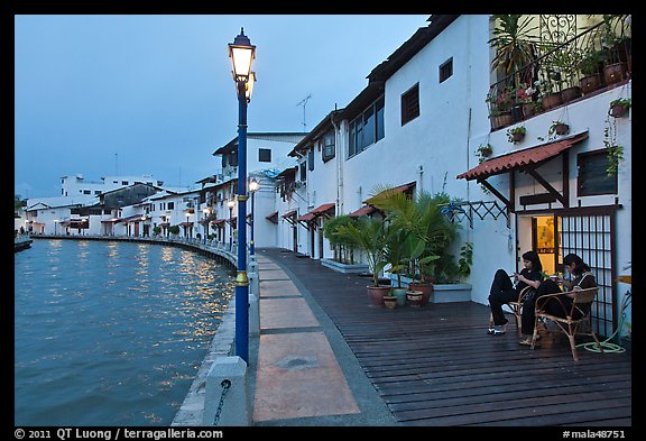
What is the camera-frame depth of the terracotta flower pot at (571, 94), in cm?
655.1
